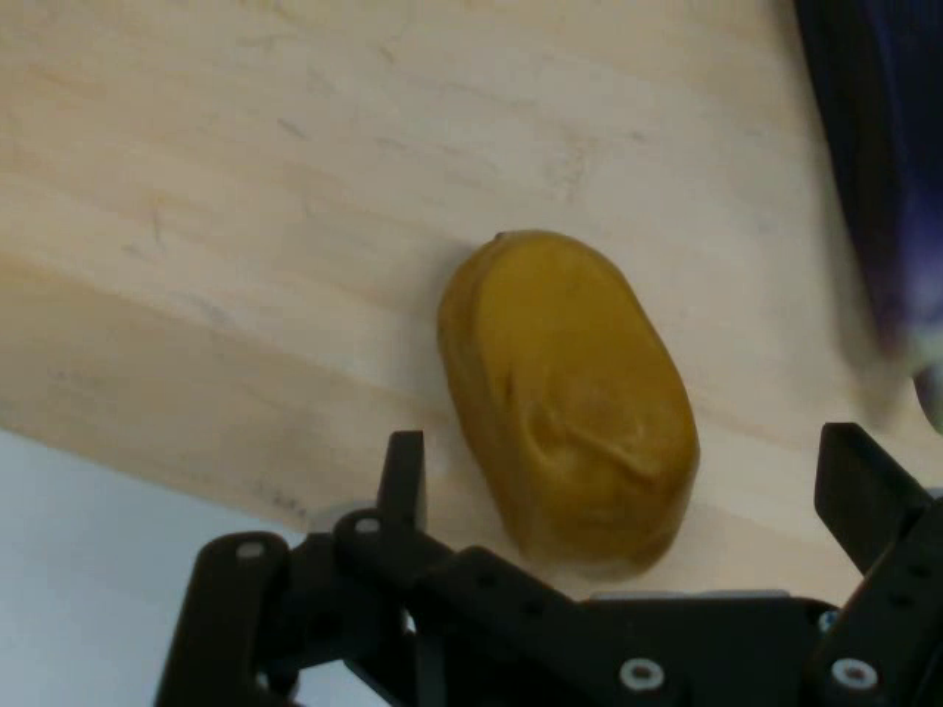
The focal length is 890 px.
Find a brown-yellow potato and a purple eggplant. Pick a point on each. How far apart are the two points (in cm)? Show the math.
Brown-yellow potato: at (568, 389), depth: about 21.2 cm
Purple eggplant: at (873, 50), depth: about 25.7 cm
Offset in the image plane: about 13.2 cm
Depth offset = 25.7 - 21.2 = 4.5 cm
Straight-line distance = sqrt(offset in the image plane^2 + depth offset^2) = sqrt(13.2^2 + 4.5^2) = 13.9 cm
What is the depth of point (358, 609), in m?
0.133
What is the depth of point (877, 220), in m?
0.257
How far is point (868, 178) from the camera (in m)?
0.259
